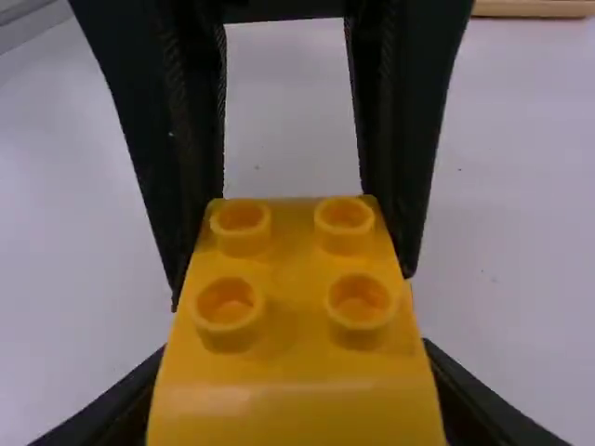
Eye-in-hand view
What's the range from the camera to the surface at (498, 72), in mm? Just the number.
253

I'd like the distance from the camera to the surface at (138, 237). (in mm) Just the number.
146

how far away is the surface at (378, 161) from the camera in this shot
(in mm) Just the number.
67

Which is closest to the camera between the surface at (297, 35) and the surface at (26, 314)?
surface at (26, 314)

